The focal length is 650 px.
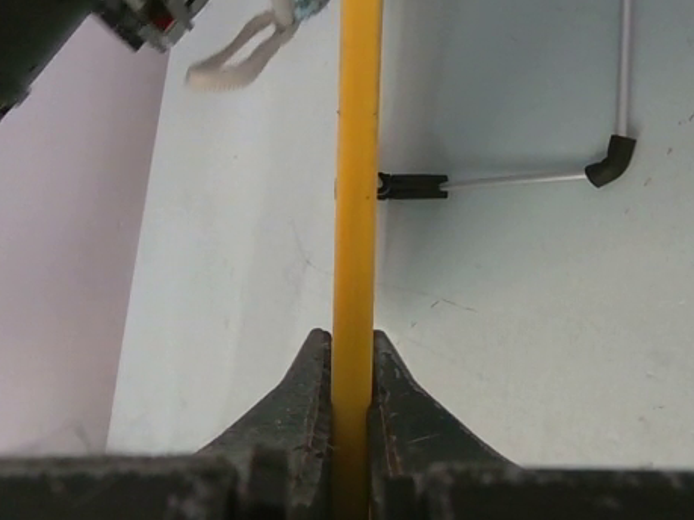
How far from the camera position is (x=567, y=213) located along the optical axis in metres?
0.304

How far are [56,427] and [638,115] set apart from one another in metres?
0.654

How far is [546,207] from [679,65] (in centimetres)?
8.2

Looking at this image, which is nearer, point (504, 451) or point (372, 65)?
point (372, 65)

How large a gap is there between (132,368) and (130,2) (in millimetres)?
483

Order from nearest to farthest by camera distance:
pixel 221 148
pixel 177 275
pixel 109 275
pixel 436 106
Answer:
pixel 436 106, pixel 221 148, pixel 177 275, pixel 109 275

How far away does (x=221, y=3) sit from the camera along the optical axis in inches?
21.32

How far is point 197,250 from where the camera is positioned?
546mm

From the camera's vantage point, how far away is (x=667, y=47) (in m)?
0.275

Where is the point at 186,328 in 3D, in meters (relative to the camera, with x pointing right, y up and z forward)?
(-0.135, -0.058, 0.548)

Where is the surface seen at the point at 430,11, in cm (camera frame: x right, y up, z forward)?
(4.7, 14.2, 37.1)

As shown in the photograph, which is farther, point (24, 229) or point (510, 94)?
point (24, 229)

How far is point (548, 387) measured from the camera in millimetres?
306

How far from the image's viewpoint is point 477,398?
1.099 ft

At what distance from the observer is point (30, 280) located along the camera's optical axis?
648 mm

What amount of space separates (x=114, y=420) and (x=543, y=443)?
0.468 m

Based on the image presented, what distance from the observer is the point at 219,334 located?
0.512 meters

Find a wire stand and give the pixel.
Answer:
(552,179)
